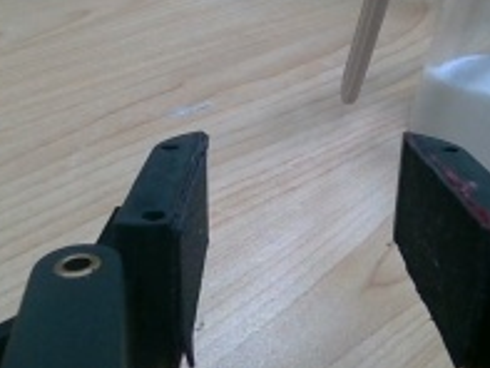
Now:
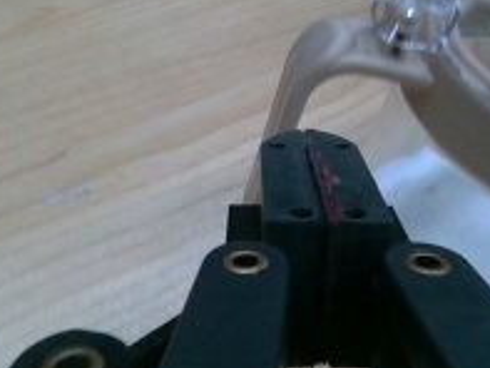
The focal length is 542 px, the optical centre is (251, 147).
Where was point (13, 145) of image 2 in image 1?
[141, 81]
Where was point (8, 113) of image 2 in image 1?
[130, 62]
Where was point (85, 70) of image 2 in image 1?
[182, 34]
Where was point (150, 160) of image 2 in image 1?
[251, 86]
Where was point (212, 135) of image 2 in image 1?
[295, 69]
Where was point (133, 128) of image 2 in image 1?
[231, 67]
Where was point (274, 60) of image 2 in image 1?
[332, 21]
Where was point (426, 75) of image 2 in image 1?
out of view
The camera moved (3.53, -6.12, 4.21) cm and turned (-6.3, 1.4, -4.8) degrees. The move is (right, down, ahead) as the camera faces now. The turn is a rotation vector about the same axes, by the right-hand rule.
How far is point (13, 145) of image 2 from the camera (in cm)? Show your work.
In image 1: (141, 81)
Lens distortion: small
Corrected for the turn = (141, 81) rotated by (6.3, -1.4, 4.8) degrees = (133, 9)
Disparity in y = 9 − 145 = -136 px
Pixels from centre = 9 − 147 = -138 px
Depth = (focal length × move down − pixels from centre × move ahead) ÷ disparity = (542 × (-6.12) − (-138) × 4.21) ÷ (-136) = (-3317.04 − (-580.98)) ÷ (-136) = -2736.06 ÷ (-136) = 20.1 cm
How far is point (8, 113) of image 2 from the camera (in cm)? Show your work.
In image 1: (130, 62)
Lens distortion: small
Corrected for the turn = (130, 62) rotated by (6.3, -1.4, 4.8) degrees = (123, -12)
Disparity in y = -12 − 113 = -125 px
Pixels from centre = -12 − 147 = -159 px
Depth = (focal length × move down − pixels from centre × move ahead) ÷ disparity = (542 × (-6.12) − (-159) × 4.21) ÷ (-125) = (-3317.04 − (-669.39)) ÷ (-125) = -2647.65 ÷ (-125) = 21.2 cm
